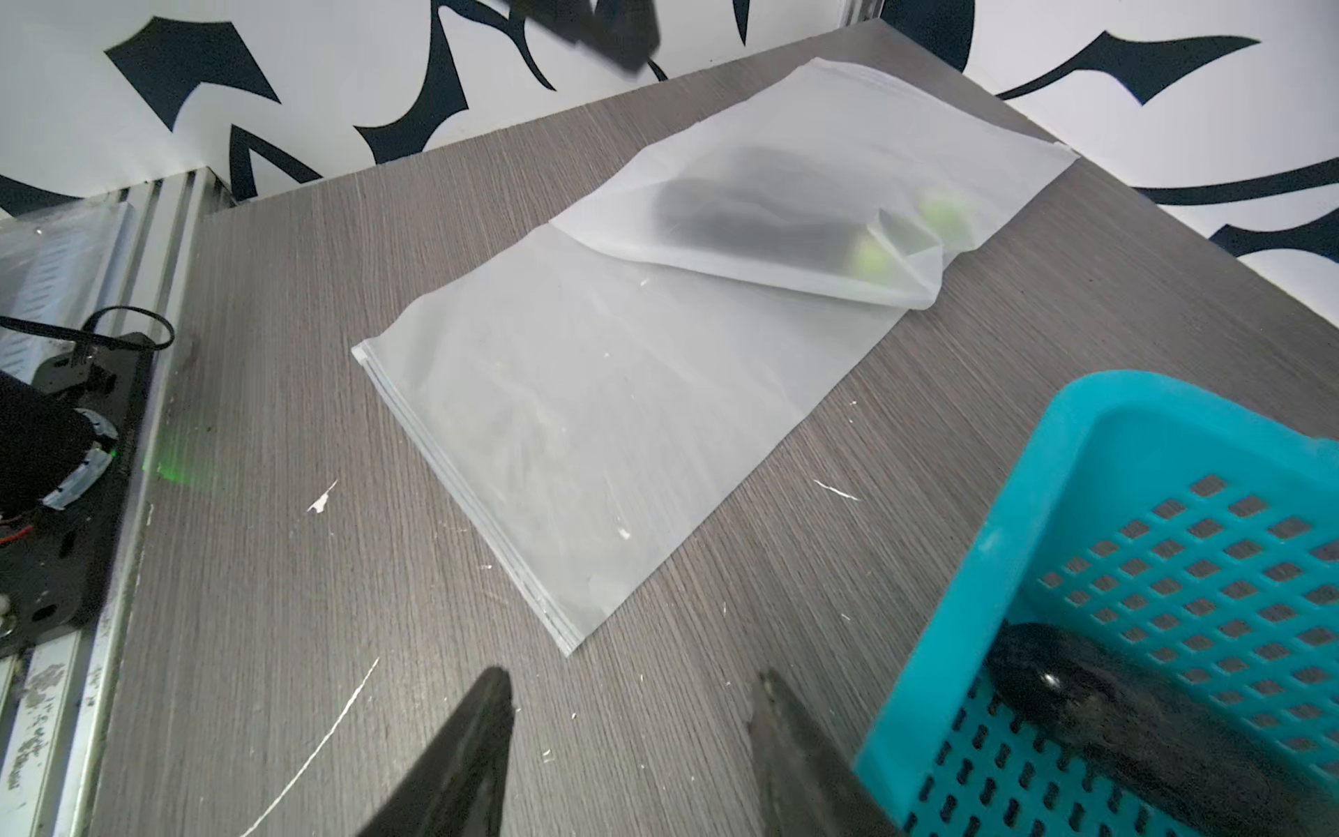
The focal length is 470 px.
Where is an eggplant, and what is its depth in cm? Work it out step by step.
Location: (1072, 688)
Endpoints: (1133, 794), (1190, 697)
Apparent size = sqrt((1190 - 1133)**2 + (794 - 697)**2) = 113 px
Actual size ~ 3.7 cm
Distance from the camera = focal length * actual size / apparent size = 470 * 3.7 / 113 = 15.4 cm
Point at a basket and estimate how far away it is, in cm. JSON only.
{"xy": [971, 567], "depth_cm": 12.9}
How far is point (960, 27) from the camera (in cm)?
46.6
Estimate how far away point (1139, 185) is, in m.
0.38
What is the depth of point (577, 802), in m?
0.19
